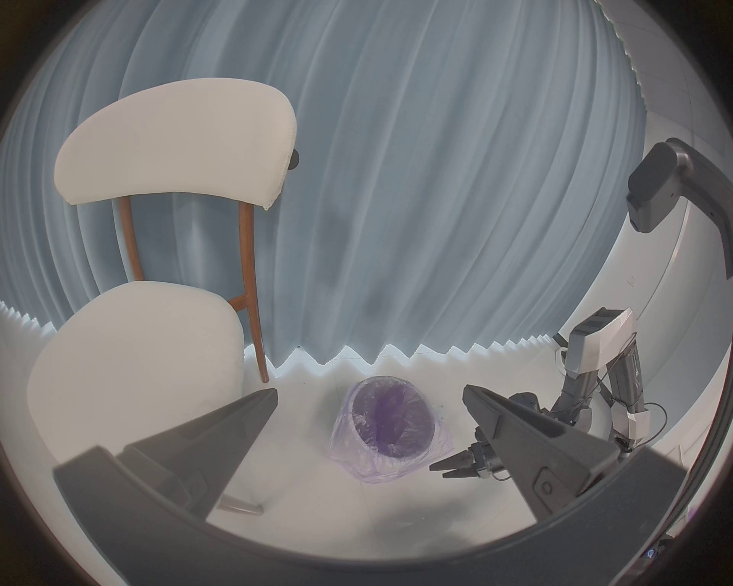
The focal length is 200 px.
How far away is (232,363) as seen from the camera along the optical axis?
24.4 centimetres

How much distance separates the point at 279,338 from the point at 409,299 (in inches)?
18.84

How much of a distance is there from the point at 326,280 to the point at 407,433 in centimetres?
50.2

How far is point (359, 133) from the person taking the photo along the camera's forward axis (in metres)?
0.38

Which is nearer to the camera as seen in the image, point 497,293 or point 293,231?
point 293,231

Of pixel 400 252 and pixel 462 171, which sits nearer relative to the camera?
pixel 462 171

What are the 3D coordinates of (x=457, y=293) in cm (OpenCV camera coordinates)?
(37.8, 0.0, 77.9)

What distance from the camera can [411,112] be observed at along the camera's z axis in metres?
0.36

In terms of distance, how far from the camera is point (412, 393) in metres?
0.56

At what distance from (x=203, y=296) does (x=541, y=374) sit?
1828mm

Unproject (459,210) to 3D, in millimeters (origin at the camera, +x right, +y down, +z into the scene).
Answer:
(288, -258, 555)

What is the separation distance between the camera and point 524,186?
52.2cm

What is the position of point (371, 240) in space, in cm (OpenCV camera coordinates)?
(1.4, -15.3, 55.9)

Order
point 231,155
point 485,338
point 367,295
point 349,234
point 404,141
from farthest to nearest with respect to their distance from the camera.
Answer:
point 485,338 → point 367,295 → point 349,234 → point 404,141 → point 231,155

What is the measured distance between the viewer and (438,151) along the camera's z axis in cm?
42.8

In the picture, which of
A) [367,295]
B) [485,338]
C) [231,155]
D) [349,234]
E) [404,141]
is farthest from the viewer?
[485,338]

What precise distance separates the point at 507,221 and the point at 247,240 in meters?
0.79

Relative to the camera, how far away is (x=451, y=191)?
48.3cm

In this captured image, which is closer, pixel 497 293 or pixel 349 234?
pixel 349 234

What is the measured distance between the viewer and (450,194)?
0.49 m

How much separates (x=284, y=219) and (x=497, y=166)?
64.4 cm

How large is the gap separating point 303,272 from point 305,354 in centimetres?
39.2

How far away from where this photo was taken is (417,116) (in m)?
0.36
